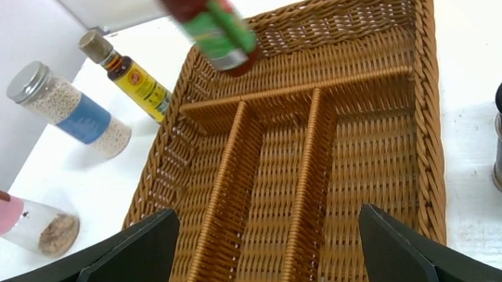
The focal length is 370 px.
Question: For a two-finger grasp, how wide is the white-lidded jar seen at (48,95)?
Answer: It measures about 5.5 centimetres.

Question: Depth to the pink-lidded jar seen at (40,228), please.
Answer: The pink-lidded jar seen at (40,228) sits about 45.5 centimetres away.

